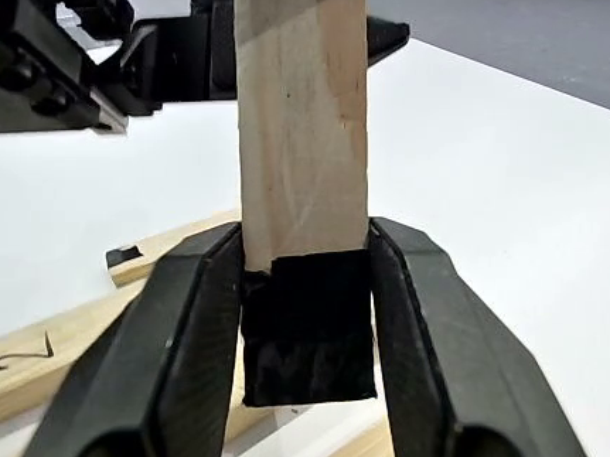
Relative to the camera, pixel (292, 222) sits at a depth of 0.10 m.
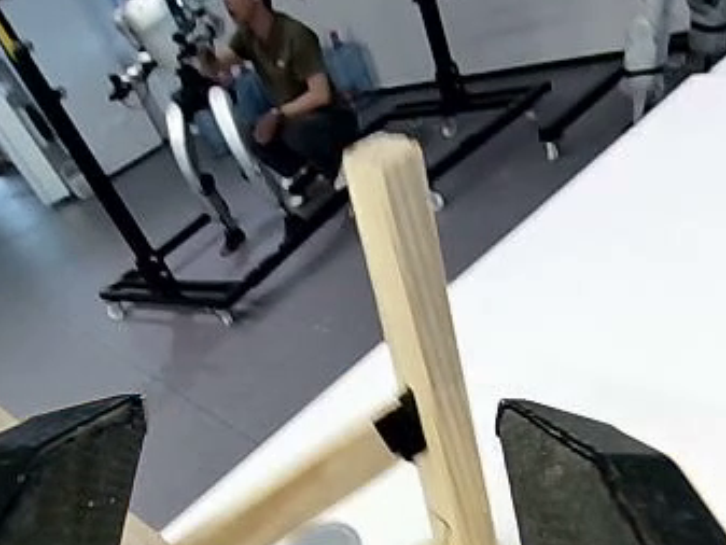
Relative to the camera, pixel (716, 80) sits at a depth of 0.76 m.
